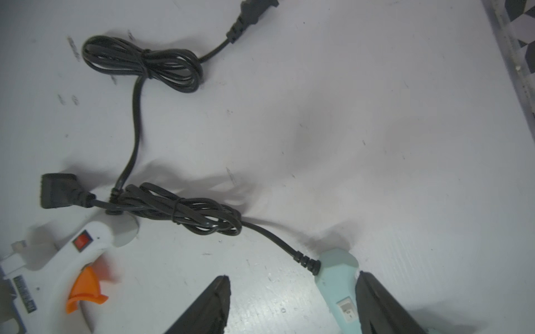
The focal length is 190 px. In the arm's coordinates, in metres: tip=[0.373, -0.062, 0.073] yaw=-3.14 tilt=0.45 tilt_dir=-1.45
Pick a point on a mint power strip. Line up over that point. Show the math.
Mint power strip: pixel (335, 278)
Spot straight below the gripper: (285, 238)
Offset right in the picture ≈ 0.036 m
Offset up in the picture ≈ -0.020 m
Picture right, in the arm's axes = (cos(yaw), sin(yaw)) = (cos(-3.14), sin(-3.14)) = (-1.000, -0.002)
Picture up, in the arm's axes = (-sin(yaw), cos(yaw)) = (0.002, -1.000)
Move = offset right × picture right + offset up × picture up = 0.036 × (-1.000, -0.002) + (-0.020) × (0.002, -1.000) = (-0.036, 0.020) m
Goal = tip + move = (0.373, -0.062) + (-0.036, 0.020) = (0.337, -0.042) m
Distance to move = √((-0.036)² + 0.020²) = 0.041 m
Lined up already (within 0.02 m)? 0.041 ≥ 0.02, so no
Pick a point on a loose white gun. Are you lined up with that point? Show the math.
Loose white gun: pixel (86, 254)
Spot straight below the gripper: (285, 238)
Offset right in the picture ≈ -0.153 m
Offset up in the picture ≈ -0.011 m
Picture right, in the arm's axes = (cos(yaw), sin(yaw)) = (cos(-3.14), sin(-3.14)) = (-1.000, -0.002)
Picture up, in the arm's axes = (-sin(yaw), cos(yaw)) = (0.002, -1.000)
Move = offset right × picture right + offset up × picture up = -0.153 × (-1.000, -0.002) + (-0.011) × (0.002, -1.000) = (0.153, 0.011) m
Goal = tip + move = (0.373, -0.062) + (0.153, 0.011) = (0.526, -0.051) m
Distance to move = √(0.153² + 0.011²) = 0.153 m
Lined up (within 0.02 m)? 0.153 ≥ 0.02, so no
